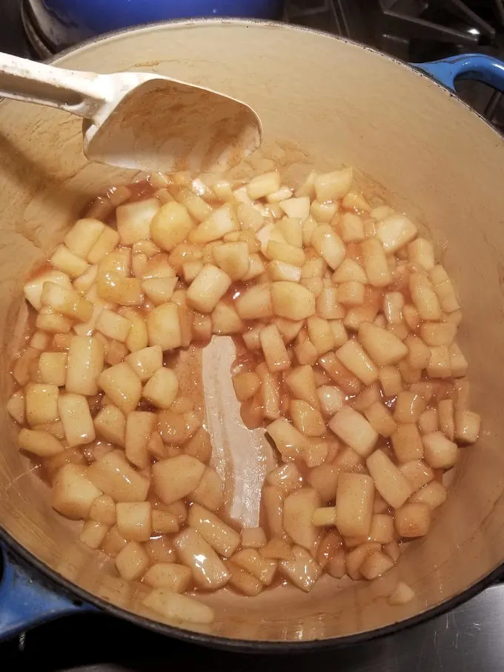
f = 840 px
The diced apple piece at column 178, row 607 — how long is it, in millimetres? It comes to about 30 mm.
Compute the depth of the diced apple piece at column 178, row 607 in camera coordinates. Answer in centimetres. 36.0 cm from the camera.
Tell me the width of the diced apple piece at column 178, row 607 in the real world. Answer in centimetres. Just about 1.1 cm.
